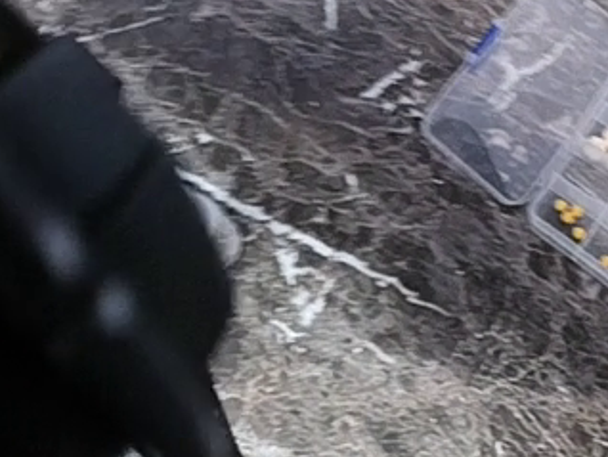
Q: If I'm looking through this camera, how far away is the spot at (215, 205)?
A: 36.7 cm
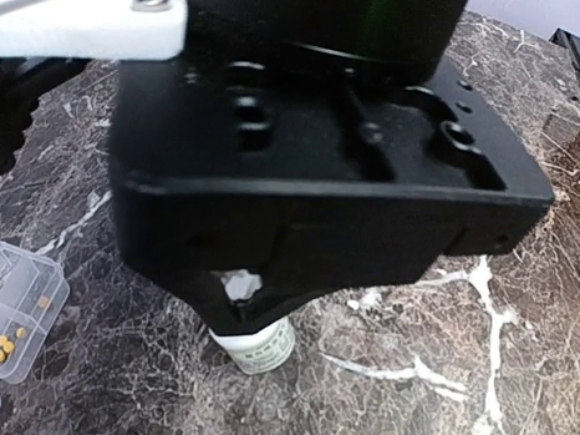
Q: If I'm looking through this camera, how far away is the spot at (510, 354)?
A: 19.0 cm
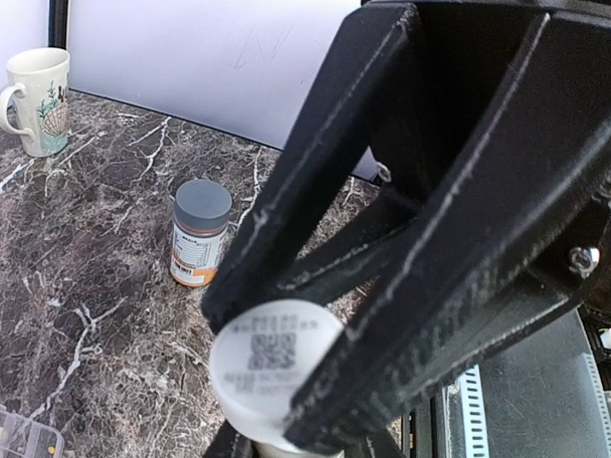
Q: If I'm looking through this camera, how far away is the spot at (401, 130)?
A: 7.8 cm
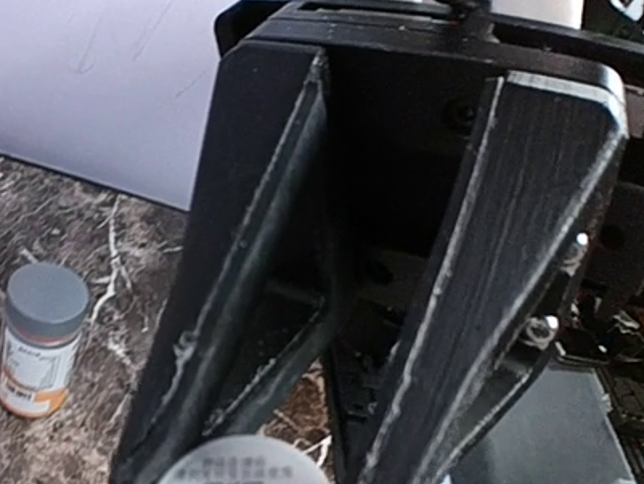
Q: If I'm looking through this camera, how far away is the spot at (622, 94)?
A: 8.0 cm
